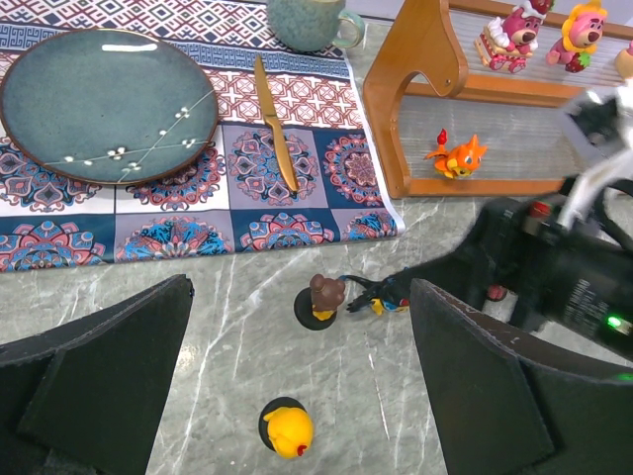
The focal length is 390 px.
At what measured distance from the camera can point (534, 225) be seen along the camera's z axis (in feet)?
0.69

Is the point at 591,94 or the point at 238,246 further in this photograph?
the point at 238,246

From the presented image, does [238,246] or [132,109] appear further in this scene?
[132,109]

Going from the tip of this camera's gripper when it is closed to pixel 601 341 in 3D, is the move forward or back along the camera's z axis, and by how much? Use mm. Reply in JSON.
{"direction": "forward", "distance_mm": 58}

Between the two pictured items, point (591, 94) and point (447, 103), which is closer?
point (591, 94)

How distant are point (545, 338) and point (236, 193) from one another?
41.4cm

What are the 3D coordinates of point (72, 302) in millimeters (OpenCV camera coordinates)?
(-221, 57, 350)

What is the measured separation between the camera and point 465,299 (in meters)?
0.24

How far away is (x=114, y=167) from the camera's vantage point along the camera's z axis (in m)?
0.40

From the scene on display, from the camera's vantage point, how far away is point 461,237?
1.653ft

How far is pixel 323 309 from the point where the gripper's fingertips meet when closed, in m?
0.23

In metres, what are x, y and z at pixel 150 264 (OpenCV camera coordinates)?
(-0.163, 0.024, 0.382)

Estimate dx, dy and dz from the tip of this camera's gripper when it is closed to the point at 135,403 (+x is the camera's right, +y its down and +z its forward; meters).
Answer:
(-0.043, 0.026, -0.046)

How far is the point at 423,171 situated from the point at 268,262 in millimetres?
255

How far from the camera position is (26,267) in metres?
0.34

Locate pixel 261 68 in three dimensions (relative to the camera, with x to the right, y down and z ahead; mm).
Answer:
(-72, -231, 521)

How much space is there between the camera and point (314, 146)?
1.620ft

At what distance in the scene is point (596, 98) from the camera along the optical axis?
0.20m

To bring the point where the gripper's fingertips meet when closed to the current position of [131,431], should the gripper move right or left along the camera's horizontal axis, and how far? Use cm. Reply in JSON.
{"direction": "left", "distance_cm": 4.3}

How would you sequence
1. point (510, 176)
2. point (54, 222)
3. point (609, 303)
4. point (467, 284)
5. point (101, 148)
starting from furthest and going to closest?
point (510, 176)
point (101, 148)
point (54, 222)
point (467, 284)
point (609, 303)

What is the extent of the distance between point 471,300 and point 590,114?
0.391ft

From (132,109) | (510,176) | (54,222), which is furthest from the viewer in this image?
(510,176)

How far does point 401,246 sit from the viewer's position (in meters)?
0.47

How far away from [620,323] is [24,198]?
1.578 ft

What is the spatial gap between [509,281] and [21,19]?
58.7cm

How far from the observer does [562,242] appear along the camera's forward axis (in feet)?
0.69

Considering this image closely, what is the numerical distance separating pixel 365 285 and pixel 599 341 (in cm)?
24.7
